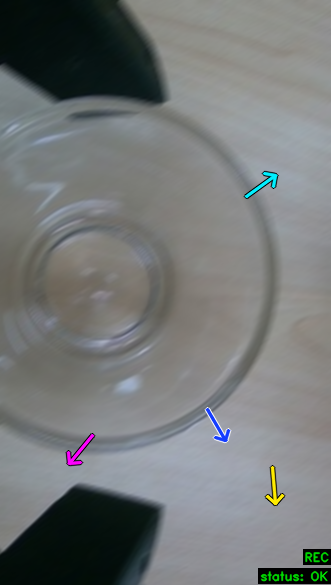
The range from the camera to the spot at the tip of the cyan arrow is 18.1 cm.
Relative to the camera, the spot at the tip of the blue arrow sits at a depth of 17.3 cm.
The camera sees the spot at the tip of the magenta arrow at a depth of 15.9 cm.
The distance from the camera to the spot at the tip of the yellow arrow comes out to 17.7 cm.
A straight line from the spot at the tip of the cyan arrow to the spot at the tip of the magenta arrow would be 15.3 cm long.
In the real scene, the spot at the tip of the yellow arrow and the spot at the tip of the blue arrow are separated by 3.6 cm, point to point.
